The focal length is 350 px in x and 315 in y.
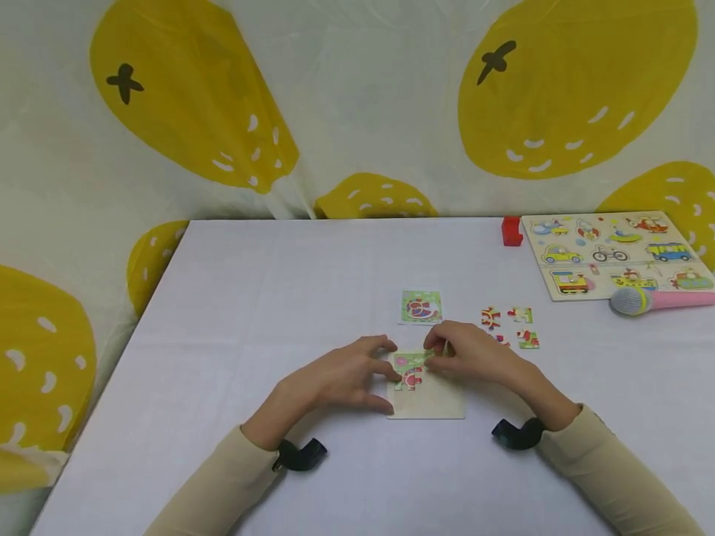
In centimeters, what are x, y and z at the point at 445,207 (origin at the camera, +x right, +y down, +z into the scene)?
(18.1, -13.7, 69.9)

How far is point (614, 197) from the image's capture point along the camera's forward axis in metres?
0.647

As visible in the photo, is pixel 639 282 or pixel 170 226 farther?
pixel 170 226

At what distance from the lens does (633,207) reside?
2.165 feet

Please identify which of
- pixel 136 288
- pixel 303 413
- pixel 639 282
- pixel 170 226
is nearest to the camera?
pixel 303 413

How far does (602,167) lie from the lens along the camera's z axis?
23.25 inches

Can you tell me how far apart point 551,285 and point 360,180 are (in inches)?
16.10

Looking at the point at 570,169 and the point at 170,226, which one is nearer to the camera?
the point at 570,169

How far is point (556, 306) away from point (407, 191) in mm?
359

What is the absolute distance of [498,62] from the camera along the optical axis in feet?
1.499

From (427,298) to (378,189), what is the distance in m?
0.263

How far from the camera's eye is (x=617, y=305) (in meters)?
0.525

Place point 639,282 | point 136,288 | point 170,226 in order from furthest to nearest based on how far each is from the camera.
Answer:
point 170,226, point 136,288, point 639,282

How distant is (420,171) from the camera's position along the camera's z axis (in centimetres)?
62.9

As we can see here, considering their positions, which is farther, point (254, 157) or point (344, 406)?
point (254, 157)

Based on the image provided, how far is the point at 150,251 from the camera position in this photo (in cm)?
70.1

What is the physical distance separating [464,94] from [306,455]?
584 millimetres

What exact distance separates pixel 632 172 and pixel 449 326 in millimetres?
483

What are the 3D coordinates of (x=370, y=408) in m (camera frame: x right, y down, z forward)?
(0.019, 0.205, 0.459)

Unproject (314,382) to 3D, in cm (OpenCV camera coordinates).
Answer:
(-5.1, 15.4, 43.1)

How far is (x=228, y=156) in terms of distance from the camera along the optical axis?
0.636m

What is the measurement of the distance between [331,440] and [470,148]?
54.0 centimetres

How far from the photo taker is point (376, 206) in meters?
0.739
